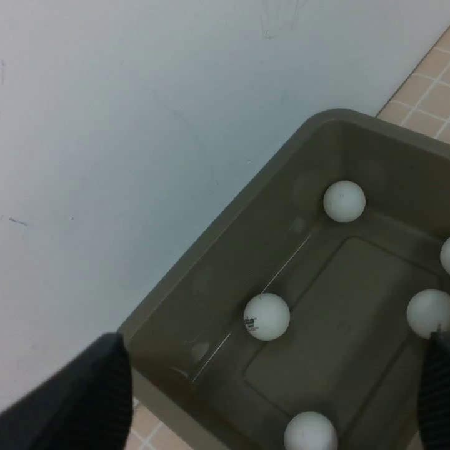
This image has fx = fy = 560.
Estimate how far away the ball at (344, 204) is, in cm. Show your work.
Real size ≈ 4.0 cm
Opposite edges: (344, 180), (344, 222)
Size in pixels = 222 - 180 = 42 px
Distance = focal length × real size / size in pixels = 560 × 4.0 / 42 = 53.3 cm
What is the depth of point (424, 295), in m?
0.456
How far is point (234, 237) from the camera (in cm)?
46.4
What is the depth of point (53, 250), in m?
0.339
